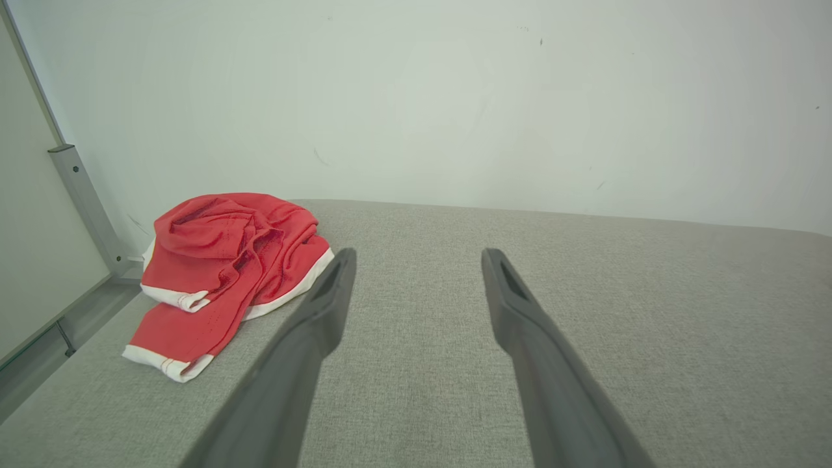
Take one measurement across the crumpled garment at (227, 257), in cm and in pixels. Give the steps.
True size: about 18.4 cm
Opposite edges: (136, 329), (296, 204)
Size in the image = sqrt((296 - 136)^2 + (329 - 204)^2) = 203 px
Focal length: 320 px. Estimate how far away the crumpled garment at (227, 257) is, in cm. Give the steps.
Depth = focal length * true size / size in the image = 320 * 18.4 / 203 = 29.0 cm
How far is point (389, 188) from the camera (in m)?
0.63
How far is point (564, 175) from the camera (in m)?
0.61
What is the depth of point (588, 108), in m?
0.55
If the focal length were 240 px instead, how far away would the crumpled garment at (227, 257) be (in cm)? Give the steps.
Depth = focal length * true size / size in the image = 240 * 18.4 / 203 = 21.8 cm
